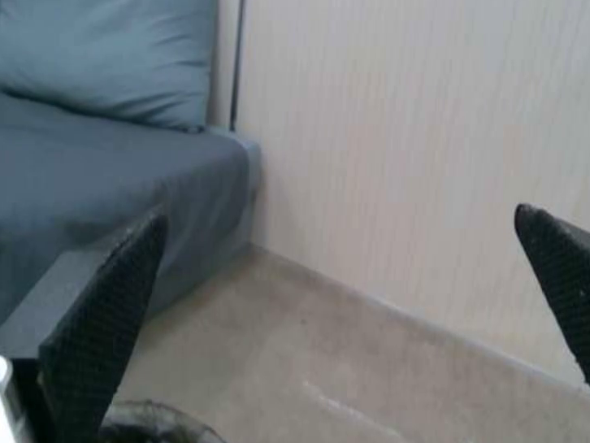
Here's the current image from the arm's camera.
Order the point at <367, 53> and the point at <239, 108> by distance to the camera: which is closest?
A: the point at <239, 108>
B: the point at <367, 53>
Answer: B
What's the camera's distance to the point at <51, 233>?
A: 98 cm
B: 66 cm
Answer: B
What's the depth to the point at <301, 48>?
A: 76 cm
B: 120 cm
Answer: B
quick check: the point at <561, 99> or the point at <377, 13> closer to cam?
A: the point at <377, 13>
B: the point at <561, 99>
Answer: B
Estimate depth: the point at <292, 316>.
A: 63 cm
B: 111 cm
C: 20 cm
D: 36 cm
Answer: B
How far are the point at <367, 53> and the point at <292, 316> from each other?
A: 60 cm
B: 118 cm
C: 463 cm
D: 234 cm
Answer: A
